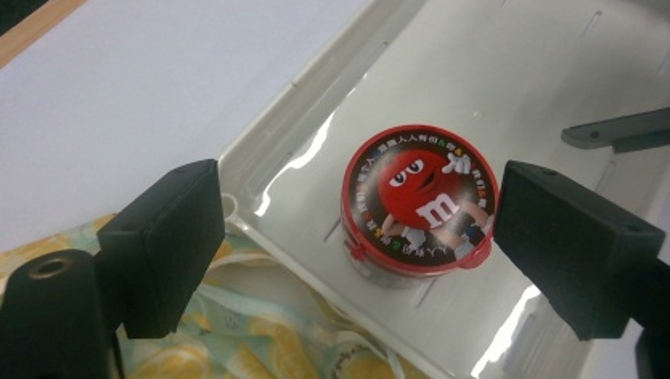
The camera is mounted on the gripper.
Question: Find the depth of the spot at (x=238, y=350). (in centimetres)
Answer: 17.0 centimetres

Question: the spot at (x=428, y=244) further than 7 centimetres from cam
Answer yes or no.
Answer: Yes

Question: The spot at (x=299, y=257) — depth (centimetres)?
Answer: 21.2 centimetres

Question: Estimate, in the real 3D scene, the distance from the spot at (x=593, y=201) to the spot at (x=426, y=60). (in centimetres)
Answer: 21.2 centimetres

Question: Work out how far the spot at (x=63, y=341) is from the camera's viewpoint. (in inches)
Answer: 2.0 inches

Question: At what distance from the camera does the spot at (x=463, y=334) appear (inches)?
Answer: 7.6 inches

